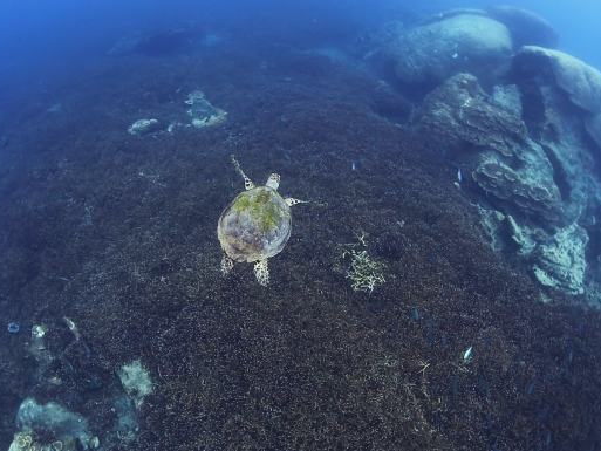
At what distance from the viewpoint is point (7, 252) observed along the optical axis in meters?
12.4

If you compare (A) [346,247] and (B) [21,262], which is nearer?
(A) [346,247]

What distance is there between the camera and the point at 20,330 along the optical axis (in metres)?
9.98

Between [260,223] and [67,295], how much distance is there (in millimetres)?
5347

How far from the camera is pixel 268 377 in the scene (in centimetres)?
716

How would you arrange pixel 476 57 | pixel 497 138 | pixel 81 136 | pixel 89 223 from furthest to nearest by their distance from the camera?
pixel 476 57
pixel 81 136
pixel 497 138
pixel 89 223

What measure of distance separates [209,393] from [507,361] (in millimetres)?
5661

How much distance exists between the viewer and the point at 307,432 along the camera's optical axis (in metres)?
6.51

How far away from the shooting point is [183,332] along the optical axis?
795cm

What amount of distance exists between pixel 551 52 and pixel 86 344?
2329 cm

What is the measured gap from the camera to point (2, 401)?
9075 millimetres

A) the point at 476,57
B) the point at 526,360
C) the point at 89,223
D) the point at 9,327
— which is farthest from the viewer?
the point at 476,57

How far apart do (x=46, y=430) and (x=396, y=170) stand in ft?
36.8

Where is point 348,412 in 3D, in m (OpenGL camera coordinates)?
(0.77, -3.05, -6.74)

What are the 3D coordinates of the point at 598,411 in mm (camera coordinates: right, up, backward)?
(5499, -3454, -7937)

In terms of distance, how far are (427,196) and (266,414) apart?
25.6 feet

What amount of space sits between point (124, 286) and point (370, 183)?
731 cm

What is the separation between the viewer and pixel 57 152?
17317 millimetres

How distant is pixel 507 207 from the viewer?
44.3 feet

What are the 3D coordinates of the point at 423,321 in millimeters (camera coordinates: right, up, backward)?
(2431, -1910, -8323)

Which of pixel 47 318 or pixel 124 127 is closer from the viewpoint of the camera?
pixel 47 318

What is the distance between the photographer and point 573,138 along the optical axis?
18.6m

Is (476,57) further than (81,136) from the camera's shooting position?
Yes
